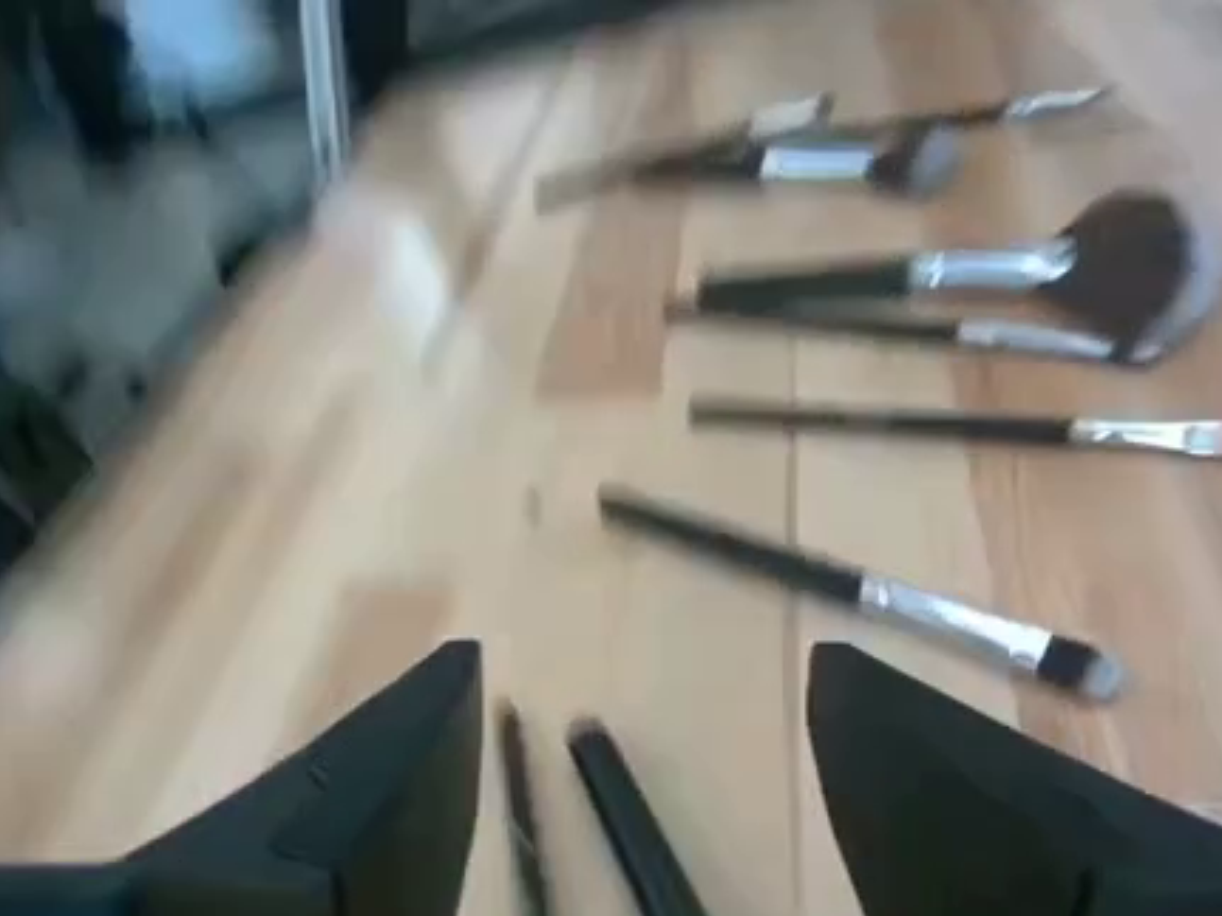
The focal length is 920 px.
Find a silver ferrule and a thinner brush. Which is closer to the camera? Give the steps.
Silver ferrule: at (1024, 267), depth ≈ 27.8 cm
Thinner brush: at (1013, 642), depth ≈ 19.7 cm
Compare the depths: 19.7 < 27.8
Closer: thinner brush
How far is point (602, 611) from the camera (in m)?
0.24
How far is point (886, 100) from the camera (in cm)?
40.6
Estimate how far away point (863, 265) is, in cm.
30.3
